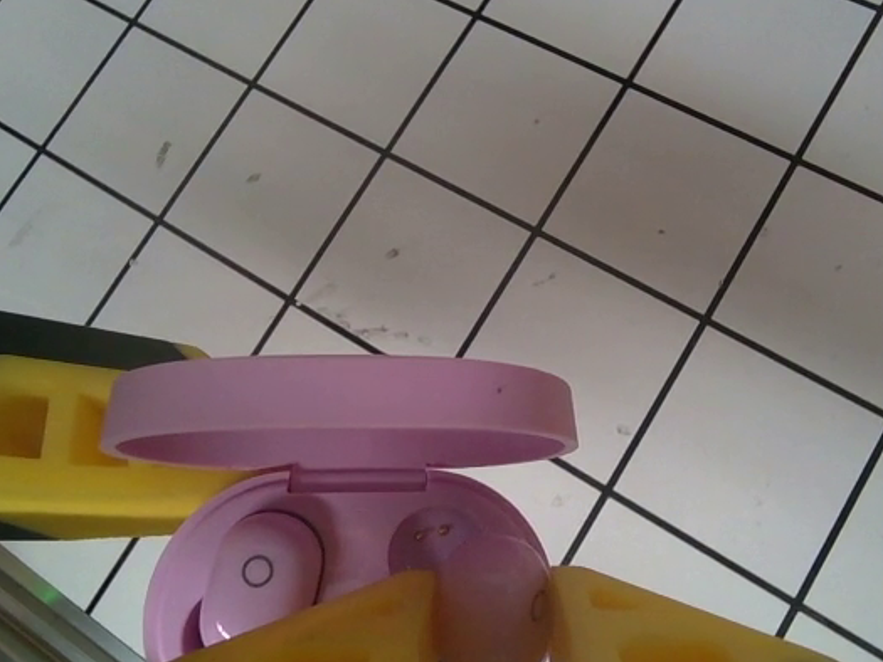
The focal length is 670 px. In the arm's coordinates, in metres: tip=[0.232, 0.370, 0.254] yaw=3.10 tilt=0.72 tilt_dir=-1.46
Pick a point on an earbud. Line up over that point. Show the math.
Earbud: at (495, 595)
Where the gripper would land: (491, 604)
Gap right in the image ≈ 0.002 m
Gap up in the image ≈ 0.003 m
Image right, in the arm's axes = (cos(yaw), sin(yaw)) = (cos(3.10), sin(3.10)) = (-0.999, 0.042)
Image up, in the arm's axes = (-sin(yaw), cos(yaw)) = (-0.042, -0.999)
Move = gap right * image right + gap up * image up = 0.002 * (-0.999, 0.042) + 0.003 * (-0.042, -0.999) = (-0.002, -0.003) m
New position = tip + move = (0.232, 0.370) + (-0.002, -0.003) = (0.230, 0.367) m
Length of the move = sqrt((-0.002)^2 + (-0.003)^2) = 0.004 m
Lined up before the move (within 0.02 m)? 0.004 < 0.02, so yes
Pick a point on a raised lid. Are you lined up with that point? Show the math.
Raised lid: at (345, 412)
Where the gripper would land: (491, 604)
Gap right in the image ≈ -0.011 m
Gap up in the image ≈ 0.024 m
Image right, in the arm's axes = (cos(yaw), sin(yaw)) = (cos(3.10), sin(3.10)) = (-0.999, 0.042)
Image up, in the arm's axes = (-sin(yaw), cos(yaw)) = (-0.042, -0.999)
Move = gap right * image right + gap up * image up = -0.011 * (-0.999, 0.042) + 0.024 * (-0.042, -0.999) = (0.010, -0.024) m
New position = tip + move = (0.232, 0.370) + (0.010, -0.024) = (0.242, 0.346) m
Length of the move = sqrt(0.010^2 + (-0.024)^2) = 0.026 m
Lined up (within 0.02 m)? 0.026 >= 0.02, so no
